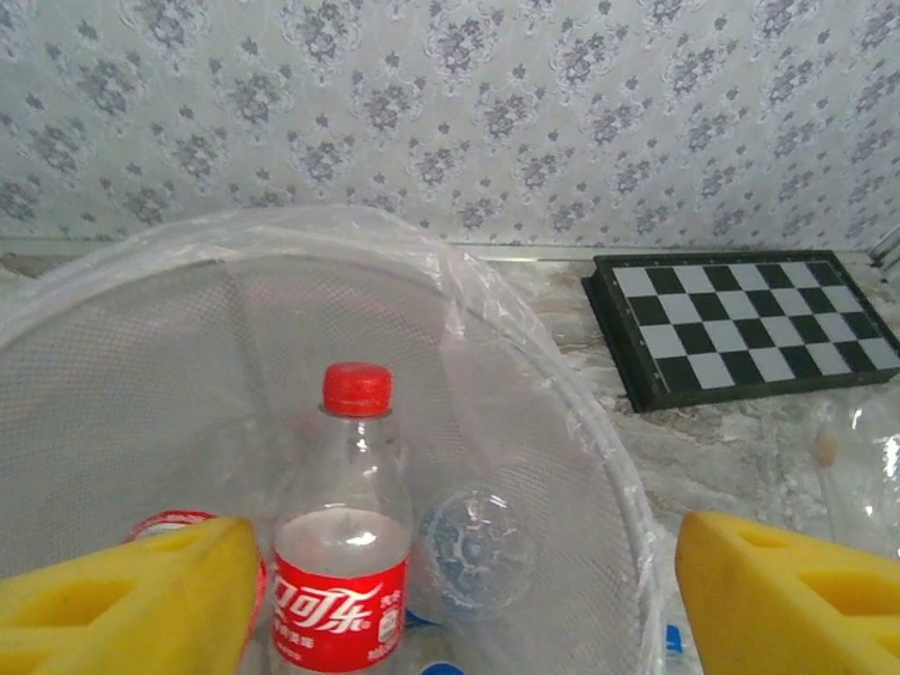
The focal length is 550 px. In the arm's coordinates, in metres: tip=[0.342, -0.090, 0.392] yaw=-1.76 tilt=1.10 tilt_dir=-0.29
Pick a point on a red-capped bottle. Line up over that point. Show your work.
Red-capped bottle: pixel (345, 523)
Spot straight below the gripper: below the image
Error right in the image ≈ -0.023 m
Error up in the image ≈ 0.050 m
Image right, in the arm's axes = (cos(yaw), sin(yaw)) = (cos(-1.76), sin(-1.76)) = (-0.188, -0.982)
Image up, in the arm's axes = (-sin(yaw), cos(yaw)) = (0.982, -0.188)
Move = error right · image right + error up · image up = -0.023 · (-0.188, -0.982) + 0.050 · (0.982, -0.188) = (0.053, 0.013) m
Target = tip + move = (0.342, -0.090) + (0.053, 0.013) = (0.395, -0.077) m
Length of the move = √(0.053² + 0.013²) = 0.055 m
Lined up before the move (within 0.02 m)? 0.055 ≥ 0.02, so no
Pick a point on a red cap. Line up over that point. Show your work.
Red cap: pixel (357, 387)
Spot straight below the gripper: below the image
Error right in the image ≈ -0.024 m
Error up in the image ≈ 0.091 m
Image right, in the arm's axes = (cos(yaw), sin(yaw)) = (cos(-1.76), sin(-1.76)) = (-0.188, -0.982)
Image up, in the arm's axes = (-sin(yaw), cos(yaw)) = (0.982, -0.188)
Move = error right · image right + error up · image up = -0.024 · (-0.188, -0.982) + 0.091 · (0.982, -0.188) = (0.094, 0.006) m
Target = tip + move = (0.342, -0.090) + (0.094, 0.006) = (0.436, -0.084) m
Length of the move = √(0.094² + 0.006²) = 0.094 m
Lined up before the move (within 0.02 m)? 0.094 ≥ 0.02, so no
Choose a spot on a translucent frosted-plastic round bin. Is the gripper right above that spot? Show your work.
Translucent frosted-plastic round bin: pixel (183, 338)
Spot straight below the gripper: below the image
Error right in the image ≈ -0.103 m
Error up in the image ≈ 0.119 m
Image right, in the arm's axes = (cos(yaw), sin(yaw)) = (cos(-1.76), sin(-1.76)) = (-0.188, -0.982)
Image up, in the arm's axes = (-sin(yaw), cos(yaw)) = (0.982, -0.188)
Move = error right · image right + error up · image up = -0.103 · (-0.188, -0.982) + 0.119 · (0.982, -0.188) = (0.136, 0.079) m
Target = tip + move = (0.342, -0.090) + (0.136, 0.079) = (0.478, -0.011) m
Length of the move = √(0.136² + 0.079²) = 0.157 m
Lined up (within 0.02 m)? 0.157 ≥ 0.02, so no
